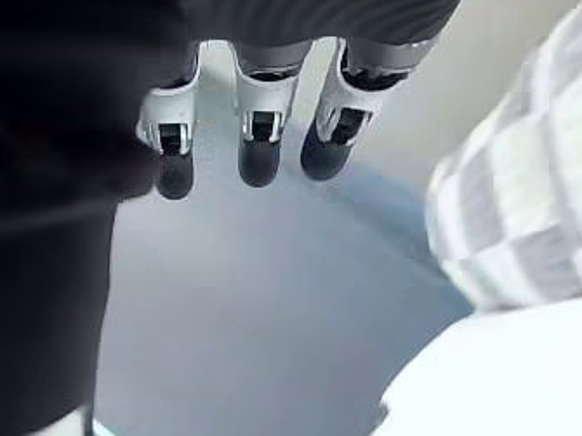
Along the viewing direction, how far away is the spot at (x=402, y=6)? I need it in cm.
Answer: The depth is 10.4 cm.
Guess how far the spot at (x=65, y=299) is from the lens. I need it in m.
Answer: It's roughly 0.057 m from the lens.
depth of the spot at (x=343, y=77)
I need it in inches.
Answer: I'd estimate 5.7 in.
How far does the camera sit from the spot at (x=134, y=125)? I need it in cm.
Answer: I'd estimate 6.3 cm.
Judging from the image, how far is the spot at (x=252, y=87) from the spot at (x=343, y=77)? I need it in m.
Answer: Straight line: 0.029 m.
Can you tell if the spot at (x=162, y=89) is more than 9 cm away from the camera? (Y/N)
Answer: Y.
